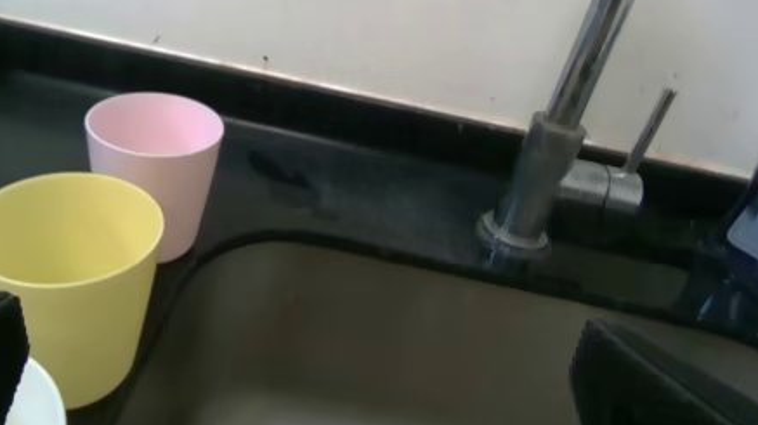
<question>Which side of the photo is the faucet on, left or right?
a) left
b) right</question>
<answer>b</answer>
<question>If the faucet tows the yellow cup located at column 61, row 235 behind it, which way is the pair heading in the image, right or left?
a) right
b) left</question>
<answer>a</answer>
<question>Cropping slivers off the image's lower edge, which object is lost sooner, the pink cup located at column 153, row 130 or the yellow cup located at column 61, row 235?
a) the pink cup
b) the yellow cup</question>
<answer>b</answer>
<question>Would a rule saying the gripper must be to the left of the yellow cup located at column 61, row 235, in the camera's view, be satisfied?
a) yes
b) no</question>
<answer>b</answer>
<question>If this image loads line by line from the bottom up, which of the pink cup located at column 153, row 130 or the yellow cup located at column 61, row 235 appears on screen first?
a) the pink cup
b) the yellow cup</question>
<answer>b</answer>
